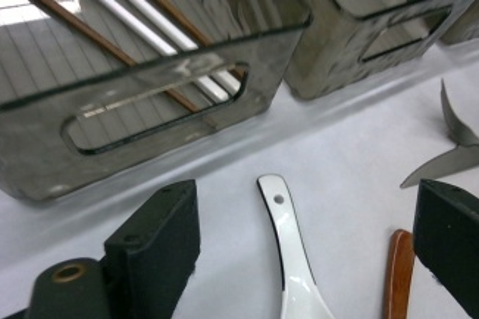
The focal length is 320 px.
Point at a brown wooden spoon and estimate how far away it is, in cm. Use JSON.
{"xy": [397, 293], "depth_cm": 18.7}
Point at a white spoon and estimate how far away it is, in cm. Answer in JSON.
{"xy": [294, 271], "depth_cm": 17.6}
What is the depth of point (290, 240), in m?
0.181
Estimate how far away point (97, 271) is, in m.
0.063
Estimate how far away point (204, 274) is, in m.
0.166
